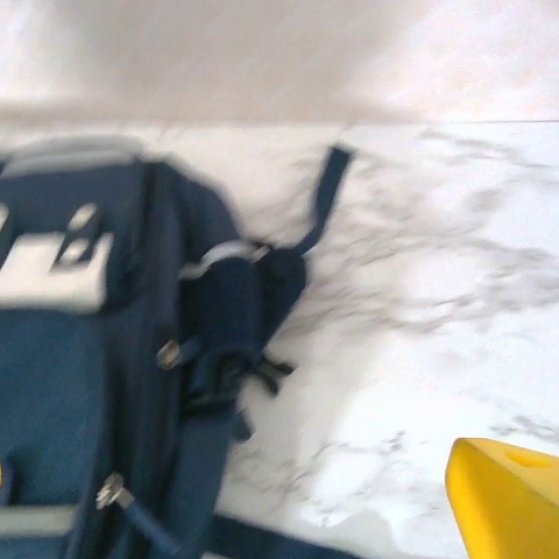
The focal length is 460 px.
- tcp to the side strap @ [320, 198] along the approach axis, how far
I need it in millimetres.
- 367 millimetres or so.
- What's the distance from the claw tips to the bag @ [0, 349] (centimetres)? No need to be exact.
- The bag @ [0, 349] is 18 centimetres away.
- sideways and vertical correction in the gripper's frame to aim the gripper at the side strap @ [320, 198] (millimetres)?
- Shift 92 millimetres to the right and 38 millimetres down.
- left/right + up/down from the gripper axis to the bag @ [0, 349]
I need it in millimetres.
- The alignment correction needed for the bag @ [0, 349] in gripper coordinates is 117 millimetres to the left and 59 millimetres down.
